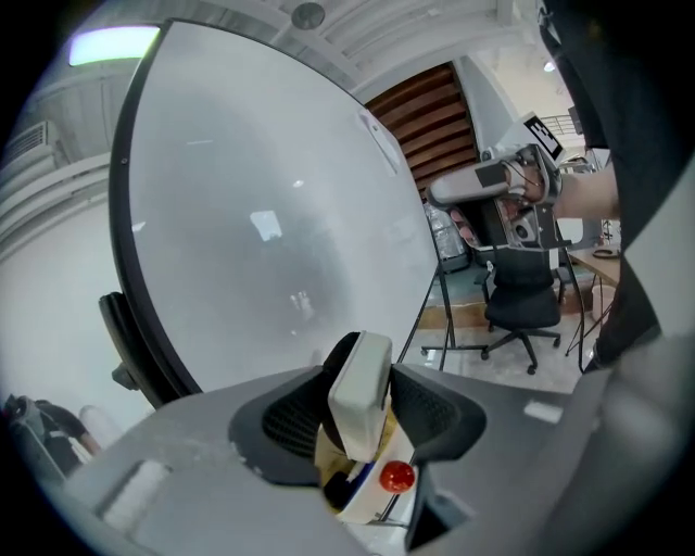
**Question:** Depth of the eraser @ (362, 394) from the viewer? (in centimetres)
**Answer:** around 8.0 cm

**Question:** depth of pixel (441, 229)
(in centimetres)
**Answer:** around 206.1 cm

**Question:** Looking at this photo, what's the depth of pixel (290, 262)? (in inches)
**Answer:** around 7.2 in

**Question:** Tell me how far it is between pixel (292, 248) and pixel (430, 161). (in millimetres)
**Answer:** around 3023 mm

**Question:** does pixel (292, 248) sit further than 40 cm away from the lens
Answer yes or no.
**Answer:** no

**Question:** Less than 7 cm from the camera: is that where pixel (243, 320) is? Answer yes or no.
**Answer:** no

